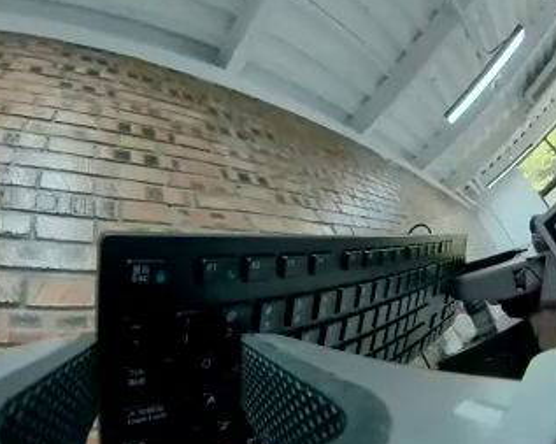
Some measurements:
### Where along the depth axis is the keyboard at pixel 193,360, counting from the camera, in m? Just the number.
0.090

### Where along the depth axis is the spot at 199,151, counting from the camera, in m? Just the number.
0.768

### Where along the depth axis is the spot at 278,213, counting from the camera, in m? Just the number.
0.830

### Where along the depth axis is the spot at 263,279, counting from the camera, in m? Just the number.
0.106

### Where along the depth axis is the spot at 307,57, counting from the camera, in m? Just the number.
1.812

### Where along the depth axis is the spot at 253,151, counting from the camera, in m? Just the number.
0.976

